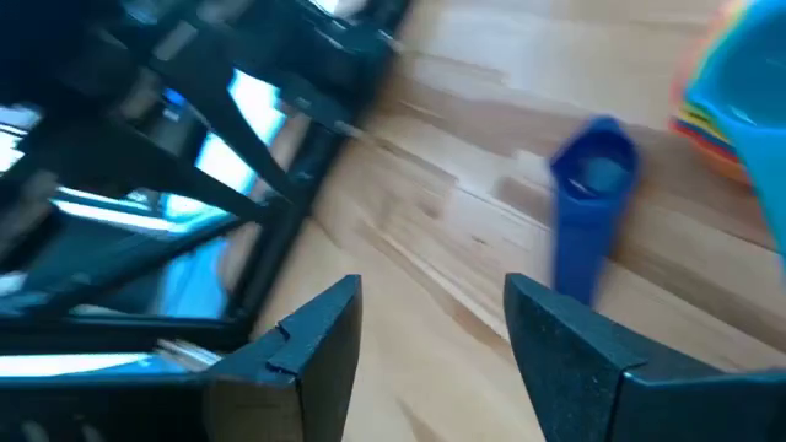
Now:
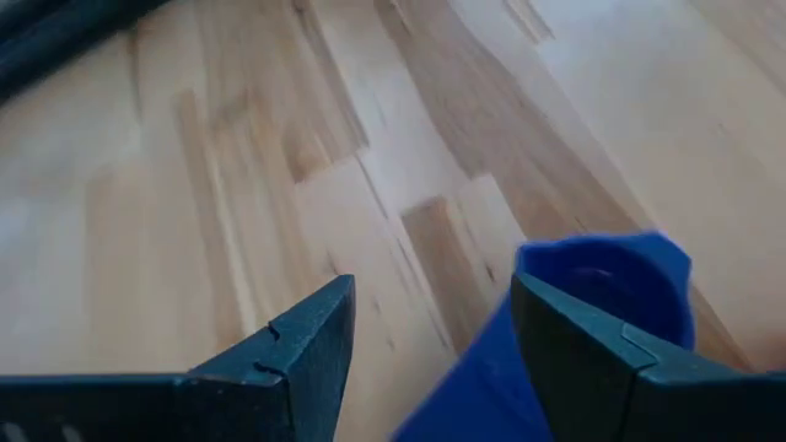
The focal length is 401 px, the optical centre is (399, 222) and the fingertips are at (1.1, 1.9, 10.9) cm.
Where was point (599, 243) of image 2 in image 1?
[582, 137]
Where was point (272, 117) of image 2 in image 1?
[404, 199]
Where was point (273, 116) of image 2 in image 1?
[405, 198]
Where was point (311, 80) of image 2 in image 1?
[411, 171]
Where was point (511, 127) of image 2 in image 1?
[516, 123]
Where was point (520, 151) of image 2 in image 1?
[527, 130]
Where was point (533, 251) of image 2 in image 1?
[556, 163]
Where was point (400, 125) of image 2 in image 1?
[466, 159]
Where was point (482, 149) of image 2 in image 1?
[509, 142]
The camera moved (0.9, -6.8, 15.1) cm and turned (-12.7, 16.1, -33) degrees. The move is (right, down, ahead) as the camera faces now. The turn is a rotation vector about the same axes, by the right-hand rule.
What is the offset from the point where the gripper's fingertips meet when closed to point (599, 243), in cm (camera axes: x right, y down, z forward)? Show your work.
In image 1: (582, 137)
Lens distortion: small
Without the rotation = (582, 137) rotated by (12.7, -16.1, 33) degrees = (508, 136)
Parallax in y = 136 − 243 = -107 px
Pixels from centre = 136 − 222 = -86 px
Depth = (focal length × move down − pixels from centre × move ahead) ÷ parallax = (401 × (-6.8) − (-86) × 15.1) ÷ (-107) = (-2726.8 − (-1298.6)) ÷ (-107) = -1428.2 ÷ (-107) = 13.3 cm
Right of the camera = (x − centre x) × depth ÷ focal length = (599 − 399) × 13.3 ÷ 401 = 6.6 cm
Down from the camera = (y − centre y) × depth ÷ focal length = (243 − 222) × 13.3 ÷ 401 = 0.7 cm
Offset = (right, down, depth) − fingertips = (6.6, 0.7, 13.3) − (1.1, 1.9, 10.9) = (5.5, -1.2, 2.4) cm
Would the fingertips close on that exact spot? no
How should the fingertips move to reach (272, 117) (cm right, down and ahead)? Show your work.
In image 1: (404, 199)
Lens distortion: small
Without the rotation = (404, 199) rotated by (12.7, -16.1, 33) degrees = (332, 83)
Parallax in x = 332 − 272 = 60 px
Pixels from centre = 332 − 399 = -67 px
Depth = (focal length × move right − pixels from centre × move ahead) ÷ parallax = (401 × 0.9 − (-67) × 15.1) ÷ 60 = (360.9 − (-1011.7)) ÷ 60 = 1372.6 ÷ 60 = 22.9 cm
Right of the camera = (x − centre x) × depth ÷ focal length = (272 − 399) × 22.9 ÷ 401 = -7.3 cm
Down from the camera = (y − centre y) × depth ÷ focal length = (117 − 222) × 22.9 ÷ 401 = -6.0 cm
Offset = (right, down, depth) − fingertips = (-7.3, -6.0, 22.9) − (1.1, 1.9, 10.9) = (-8.4, -7.9, 12.0) cm
Would the fingertips close on that exact spot? no
